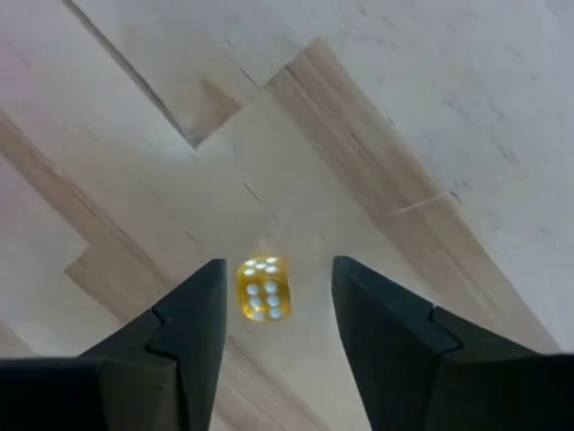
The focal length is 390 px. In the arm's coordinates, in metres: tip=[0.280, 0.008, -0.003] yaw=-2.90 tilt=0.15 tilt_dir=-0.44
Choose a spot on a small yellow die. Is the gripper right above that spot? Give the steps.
Small yellow die: at (264, 287)
Spot straight below the gripper: (287, 280)
Gap right in the image ≈ -0.006 m
Gap up in the image ≈ -0.002 m
Image right, in the arm's axes = (cos(yaw), sin(yaw)) = (cos(-2.90), sin(-2.90)) = (-0.971, -0.239)
Image up, in the arm's axes = (-sin(yaw), cos(yaw)) = (0.239, -0.971)
Move = gap right × image right + gap up × image up = -0.006 × (-0.971, -0.239) + (-0.002) × (0.239, -0.971) = (0.005, 0.003) m
Goal = tip + move = (0.280, 0.008) + (0.005, 0.003) = (0.285, 0.011) m
Distance to move = √(0.005² + 0.003²) = 0.006 m
Lined up (within 0.02 m)? 0.006 < 0.02, so yes
